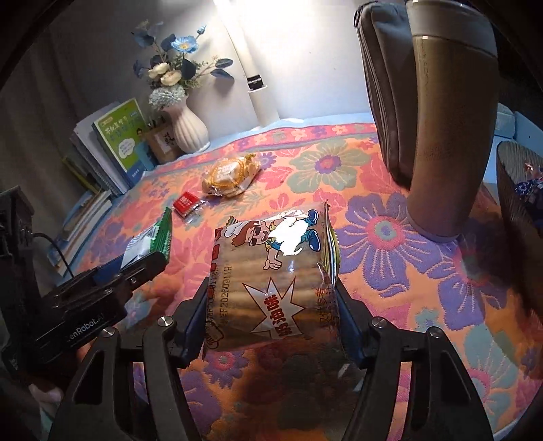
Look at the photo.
[INFO] more distant: the spot at (327,202) or the spot at (207,319): the spot at (327,202)
[INFO] depth at the spot at (151,112): 53.2 centimeters
[INFO] the spot at (221,177) camera depth: 27.8 centimeters
[INFO] the spot at (419,186) depth value: 14.1 centimeters
[INFO] closer one (the spot at (397,87), the spot at (119,178)): the spot at (397,87)
